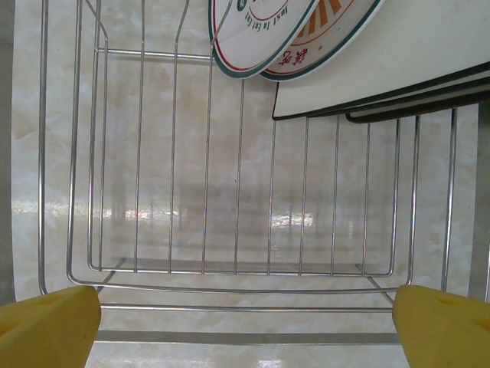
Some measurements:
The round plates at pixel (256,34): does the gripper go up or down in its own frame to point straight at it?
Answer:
In the gripper's frame, pointing straight at the round plates at pixel (256,34) requires the gripper to move up.
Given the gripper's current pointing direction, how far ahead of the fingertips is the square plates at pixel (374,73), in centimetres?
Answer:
That'd be 13.1 cm.
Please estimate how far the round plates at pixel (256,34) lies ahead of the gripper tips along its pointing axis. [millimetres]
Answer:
It's 183 mm.
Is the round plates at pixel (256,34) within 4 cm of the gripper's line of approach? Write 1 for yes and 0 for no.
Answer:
0
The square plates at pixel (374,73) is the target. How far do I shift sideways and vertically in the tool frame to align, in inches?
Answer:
Shift 3.2 in to the right and 2.2 in up.
